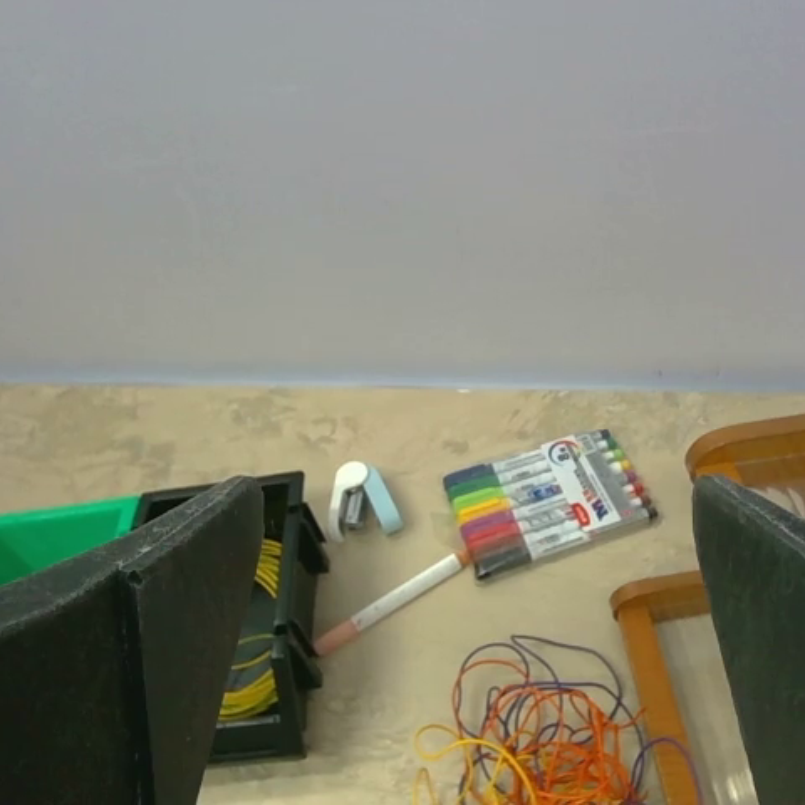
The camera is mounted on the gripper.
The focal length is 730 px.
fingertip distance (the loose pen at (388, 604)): 38.9 cm
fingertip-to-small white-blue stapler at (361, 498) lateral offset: left: 9.3 cm
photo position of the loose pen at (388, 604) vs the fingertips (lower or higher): lower
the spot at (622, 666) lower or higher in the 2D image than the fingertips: lower
